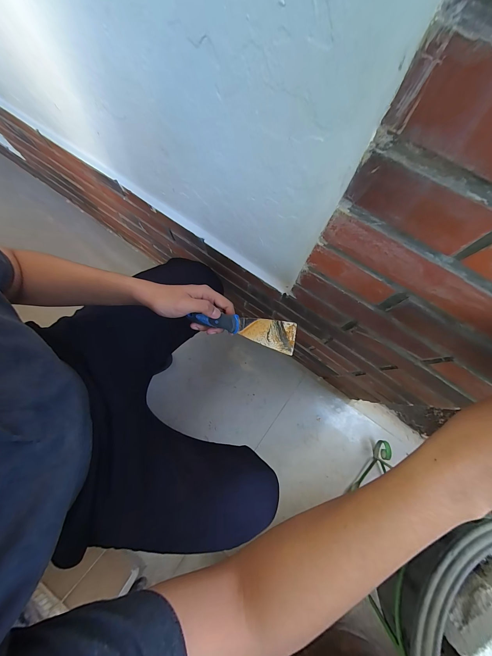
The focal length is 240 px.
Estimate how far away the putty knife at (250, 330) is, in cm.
38.2
